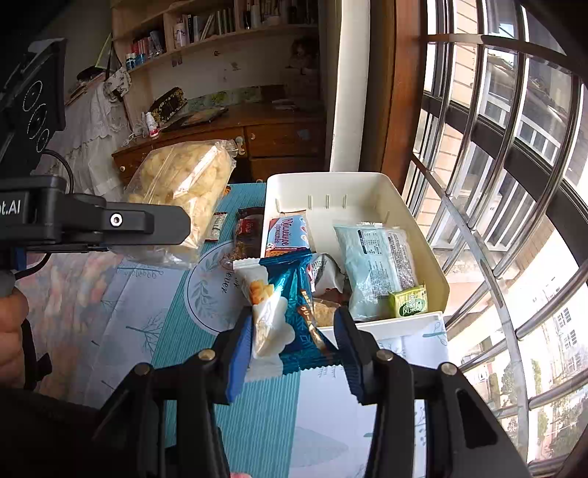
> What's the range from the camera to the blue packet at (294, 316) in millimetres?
113 millimeters
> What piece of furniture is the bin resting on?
A table with a cloth on it
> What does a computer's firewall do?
Blocks unwanted network traffic
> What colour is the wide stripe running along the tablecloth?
Teal
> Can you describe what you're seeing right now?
I see my gripper holding a snack packet over a cloth-covered table with a bin of packaged goods, beside a barred window, while another gripper on the left holds a clear bag.
